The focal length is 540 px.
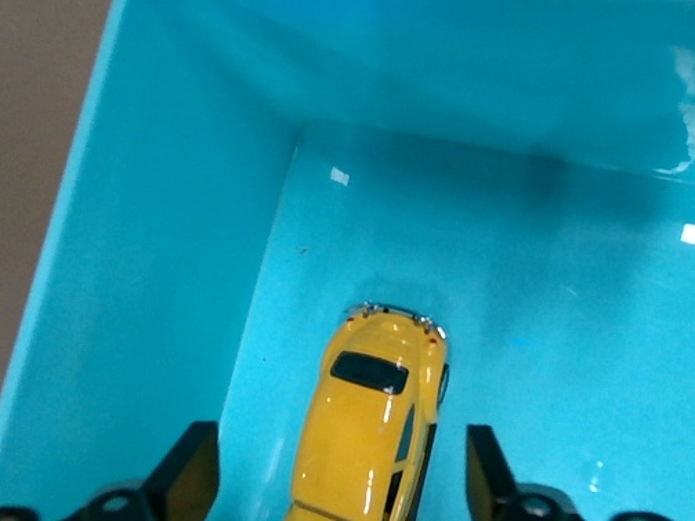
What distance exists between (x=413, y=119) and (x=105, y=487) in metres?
0.16

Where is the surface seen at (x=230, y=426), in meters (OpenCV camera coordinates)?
(-0.049, 0.070, 0.229)

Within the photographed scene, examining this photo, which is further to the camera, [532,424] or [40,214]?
[40,214]

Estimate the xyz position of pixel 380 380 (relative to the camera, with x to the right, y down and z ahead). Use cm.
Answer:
(1.2, 4.1, 18.3)

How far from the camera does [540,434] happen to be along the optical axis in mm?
188

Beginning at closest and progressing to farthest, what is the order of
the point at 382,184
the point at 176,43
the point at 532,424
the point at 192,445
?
the point at 192,445, the point at 176,43, the point at 532,424, the point at 382,184

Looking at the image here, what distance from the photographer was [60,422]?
15.7 centimetres

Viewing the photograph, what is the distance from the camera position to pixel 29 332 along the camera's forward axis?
14.4 cm

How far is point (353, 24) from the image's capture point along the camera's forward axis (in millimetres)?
147

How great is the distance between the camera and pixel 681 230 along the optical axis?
0.587 feet

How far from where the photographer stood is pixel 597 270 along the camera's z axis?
0.19 m

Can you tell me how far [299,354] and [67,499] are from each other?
0.09 metres

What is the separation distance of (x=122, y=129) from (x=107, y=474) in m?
0.11

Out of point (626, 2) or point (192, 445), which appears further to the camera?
point (192, 445)

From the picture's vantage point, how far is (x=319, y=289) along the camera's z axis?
22.3 centimetres

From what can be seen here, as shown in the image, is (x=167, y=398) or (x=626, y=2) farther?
(x=167, y=398)

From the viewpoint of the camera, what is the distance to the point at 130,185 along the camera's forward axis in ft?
0.54

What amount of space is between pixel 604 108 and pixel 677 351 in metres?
0.09

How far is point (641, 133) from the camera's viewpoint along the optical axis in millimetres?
159

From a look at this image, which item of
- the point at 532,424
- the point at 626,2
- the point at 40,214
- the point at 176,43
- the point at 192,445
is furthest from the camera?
the point at 40,214

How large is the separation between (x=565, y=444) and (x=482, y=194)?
96 mm

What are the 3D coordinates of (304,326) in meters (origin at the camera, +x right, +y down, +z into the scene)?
(-0.017, 0.027, 0.223)

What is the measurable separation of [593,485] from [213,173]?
0.17 m
